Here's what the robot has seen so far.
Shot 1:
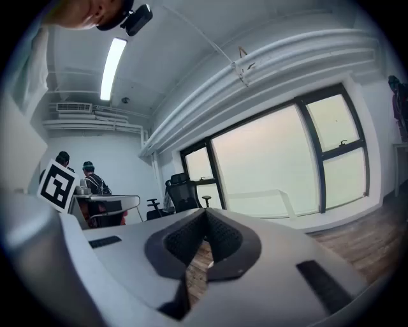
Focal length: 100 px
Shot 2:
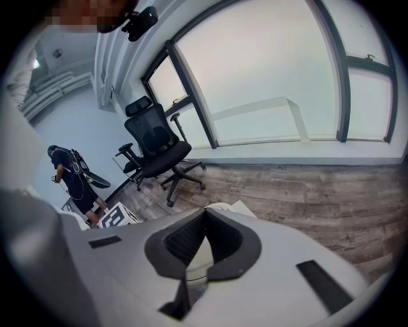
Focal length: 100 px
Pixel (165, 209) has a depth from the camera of 0.96 metres.
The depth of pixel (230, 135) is 1.36 metres.
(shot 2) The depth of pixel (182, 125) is 1.70 metres.
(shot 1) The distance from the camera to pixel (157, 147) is 2.43 metres.
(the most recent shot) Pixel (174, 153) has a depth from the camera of 0.92 metres.
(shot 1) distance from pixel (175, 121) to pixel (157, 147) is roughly 1.12 metres
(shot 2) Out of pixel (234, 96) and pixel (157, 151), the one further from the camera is pixel (157, 151).
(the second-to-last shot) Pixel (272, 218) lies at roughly 1.28 metres from the camera.
